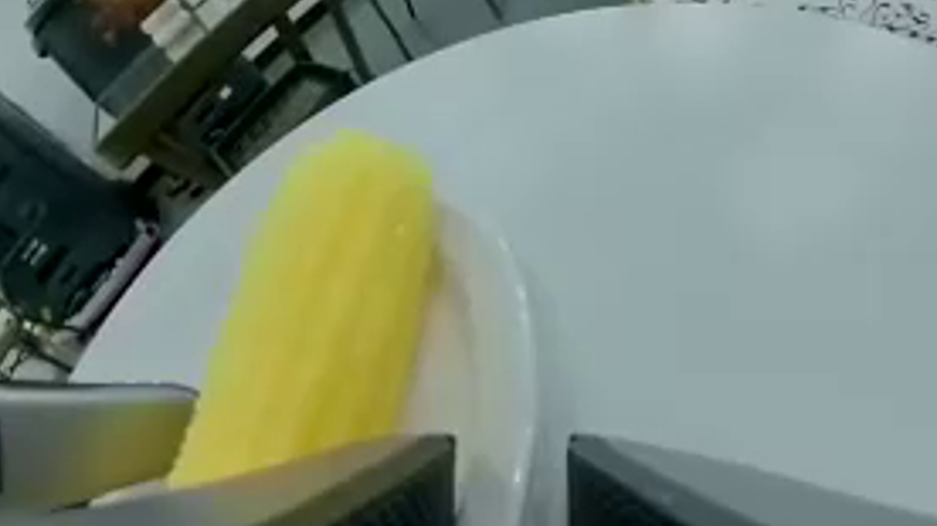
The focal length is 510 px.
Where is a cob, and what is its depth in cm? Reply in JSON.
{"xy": [314, 364], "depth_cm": 11.3}
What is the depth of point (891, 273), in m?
0.11
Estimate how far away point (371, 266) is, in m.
0.13
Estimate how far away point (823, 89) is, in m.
0.15
